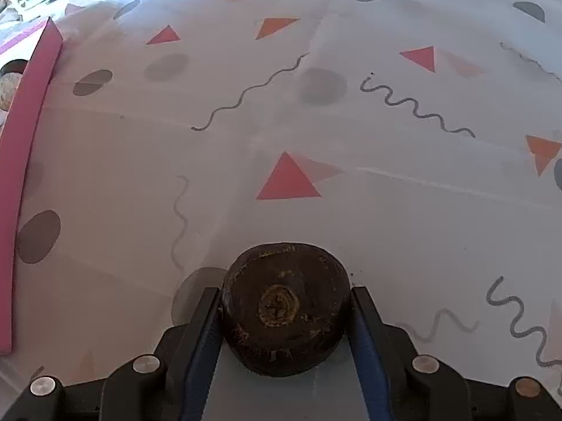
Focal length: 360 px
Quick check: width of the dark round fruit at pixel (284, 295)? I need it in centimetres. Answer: 3.8 centimetres
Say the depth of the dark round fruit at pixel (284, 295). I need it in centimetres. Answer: 10.4 centimetres
